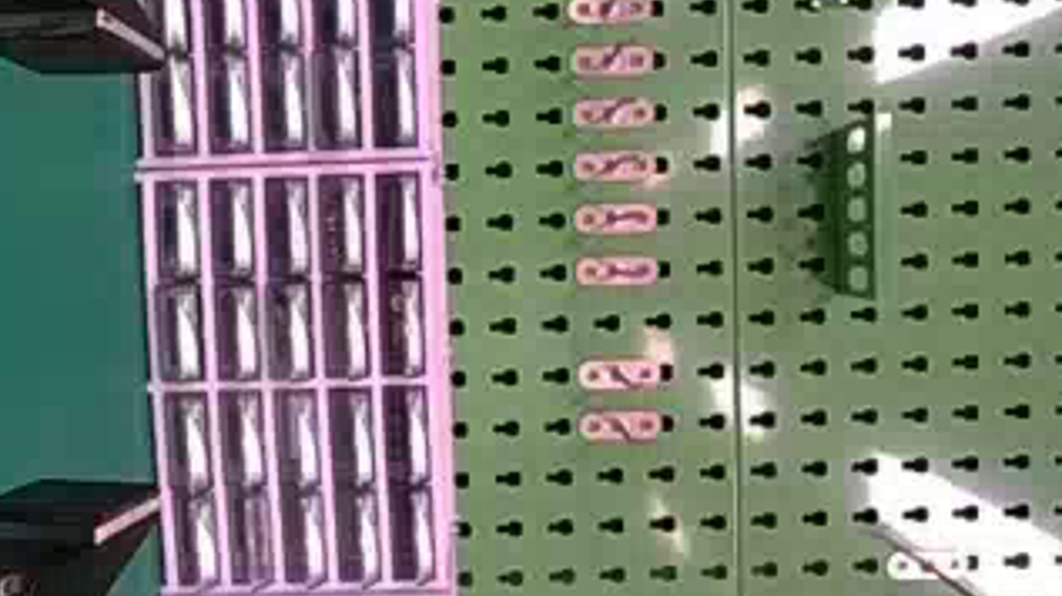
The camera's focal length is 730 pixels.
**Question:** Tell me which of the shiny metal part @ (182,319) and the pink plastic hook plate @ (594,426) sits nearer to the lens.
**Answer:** The shiny metal part

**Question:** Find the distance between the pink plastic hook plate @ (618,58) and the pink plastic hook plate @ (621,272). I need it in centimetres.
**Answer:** Approximately 20.5 cm

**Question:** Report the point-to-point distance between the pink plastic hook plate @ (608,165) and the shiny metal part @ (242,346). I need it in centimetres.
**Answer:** Approximately 37.0 cm

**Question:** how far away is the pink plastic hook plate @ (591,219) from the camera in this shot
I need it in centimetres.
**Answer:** Approximately 69.5 cm

